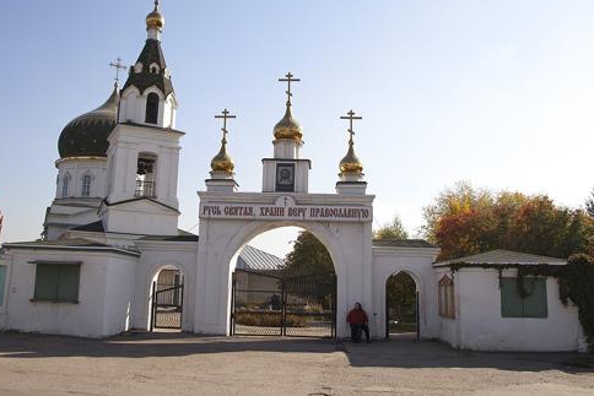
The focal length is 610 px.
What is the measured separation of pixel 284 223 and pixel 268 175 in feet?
6.58

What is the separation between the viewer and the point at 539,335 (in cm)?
1897

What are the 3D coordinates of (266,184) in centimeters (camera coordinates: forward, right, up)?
(2352, -117, 53)

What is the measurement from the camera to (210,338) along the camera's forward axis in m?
20.7

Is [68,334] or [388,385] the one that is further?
[68,334]

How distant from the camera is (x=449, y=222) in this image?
37576 mm

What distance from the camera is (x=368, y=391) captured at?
11.4m

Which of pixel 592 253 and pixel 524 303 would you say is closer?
pixel 524 303

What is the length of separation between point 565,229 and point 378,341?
1593 centimetres

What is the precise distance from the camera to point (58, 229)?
130 feet

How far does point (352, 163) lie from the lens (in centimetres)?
2385

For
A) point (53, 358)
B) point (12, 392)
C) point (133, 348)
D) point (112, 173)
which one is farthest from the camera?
point (112, 173)

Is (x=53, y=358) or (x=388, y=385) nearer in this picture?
(x=388, y=385)

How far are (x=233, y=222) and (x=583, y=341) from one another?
40.3 feet

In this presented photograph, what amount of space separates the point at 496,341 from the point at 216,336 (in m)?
9.40

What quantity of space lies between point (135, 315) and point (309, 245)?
2582 centimetres

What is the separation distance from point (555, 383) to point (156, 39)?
23719 mm

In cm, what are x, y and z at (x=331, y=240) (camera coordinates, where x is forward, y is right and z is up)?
(2256, 129, -158)

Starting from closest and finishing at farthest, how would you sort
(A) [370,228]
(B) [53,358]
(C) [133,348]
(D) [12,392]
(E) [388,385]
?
(D) [12,392] < (E) [388,385] < (B) [53,358] < (C) [133,348] < (A) [370,228]

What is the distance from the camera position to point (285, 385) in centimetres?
1186

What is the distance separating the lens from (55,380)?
1139 cm

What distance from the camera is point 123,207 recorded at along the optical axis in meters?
27.0

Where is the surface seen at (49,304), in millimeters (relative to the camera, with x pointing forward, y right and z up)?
(20087, -8217, -3543)
